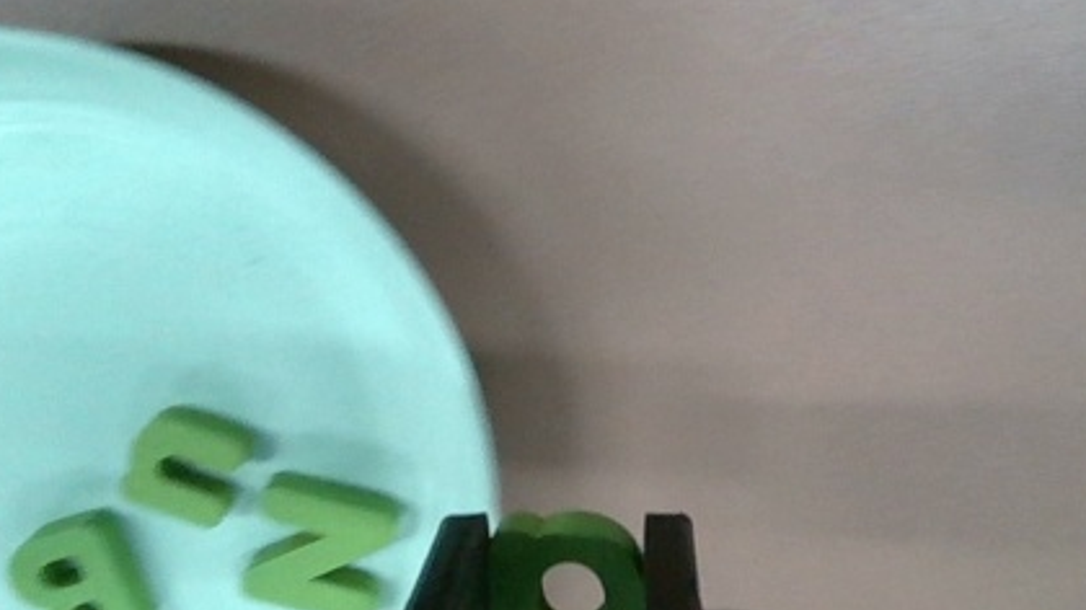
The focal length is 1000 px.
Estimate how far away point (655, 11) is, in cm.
21.6
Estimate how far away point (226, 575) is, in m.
0.238
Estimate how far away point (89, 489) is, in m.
0.234
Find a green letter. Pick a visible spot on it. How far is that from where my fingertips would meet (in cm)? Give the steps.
Where the fingertips would meet: pixel (565, 564), depth ≈ 16.4 cm
Green letter: pixel (76, 572), depth ≈ 23.3 cm
Forward = object depth − fingertip depth = 23.3 − 16.4 = 6.9 cm
Right of the fingertips ≈ -12.0 cm
Down from the fingertips ≈ 2.8 cm
Straight-line distance = √(forward² + right² + down²) = √(6.9² + (-12.0)² + 2.8²) = 14.1 cm
